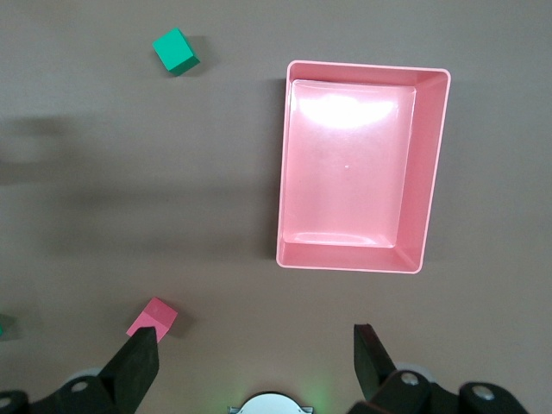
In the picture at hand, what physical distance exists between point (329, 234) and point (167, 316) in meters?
0.345

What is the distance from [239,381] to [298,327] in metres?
0.181

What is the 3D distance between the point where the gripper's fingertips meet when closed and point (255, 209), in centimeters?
47.2

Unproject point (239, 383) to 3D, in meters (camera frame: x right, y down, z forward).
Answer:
(-0.083, 0.375, 0.711)

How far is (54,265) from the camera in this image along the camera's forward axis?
0.657 metres

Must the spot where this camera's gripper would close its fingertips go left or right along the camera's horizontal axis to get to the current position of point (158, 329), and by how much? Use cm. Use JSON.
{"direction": "left", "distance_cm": 20.5}

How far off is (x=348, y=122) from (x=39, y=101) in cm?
55.5

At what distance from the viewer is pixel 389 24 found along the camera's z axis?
1.845ft

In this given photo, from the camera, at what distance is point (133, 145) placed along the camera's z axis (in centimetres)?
60.8

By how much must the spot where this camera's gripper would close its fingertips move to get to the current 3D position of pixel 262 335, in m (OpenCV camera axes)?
(-0.021, 0.202, 0.523)

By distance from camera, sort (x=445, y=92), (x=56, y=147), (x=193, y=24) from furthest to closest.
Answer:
(x=56, y=147), (x=193, y=24), (x=445, y=92)

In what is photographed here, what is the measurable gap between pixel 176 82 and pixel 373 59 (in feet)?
1.139

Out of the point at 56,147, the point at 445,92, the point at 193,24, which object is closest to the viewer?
the point at 445,92

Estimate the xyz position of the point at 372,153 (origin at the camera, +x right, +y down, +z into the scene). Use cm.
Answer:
(17.1, -10.1, 60.7)

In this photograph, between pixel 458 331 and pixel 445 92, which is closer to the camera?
pixel 445 92

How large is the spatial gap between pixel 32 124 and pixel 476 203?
83.4 cm

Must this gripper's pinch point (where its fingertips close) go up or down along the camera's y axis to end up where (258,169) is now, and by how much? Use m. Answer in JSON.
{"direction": "up", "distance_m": 0.131}

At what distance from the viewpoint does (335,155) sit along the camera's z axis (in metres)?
0.609

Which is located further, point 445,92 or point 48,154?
point 48,154

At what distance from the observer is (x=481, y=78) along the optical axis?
580 mm

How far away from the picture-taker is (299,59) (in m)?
0.576

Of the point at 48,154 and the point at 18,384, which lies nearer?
the point at 48,154

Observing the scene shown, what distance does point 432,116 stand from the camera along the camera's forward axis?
1.691ft

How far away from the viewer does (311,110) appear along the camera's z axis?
592mm

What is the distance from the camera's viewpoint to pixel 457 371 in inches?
27.66

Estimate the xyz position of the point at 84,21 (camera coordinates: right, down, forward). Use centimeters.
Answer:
(-33.0, -32.0, 56.4)

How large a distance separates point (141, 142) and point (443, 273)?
0.630 metres
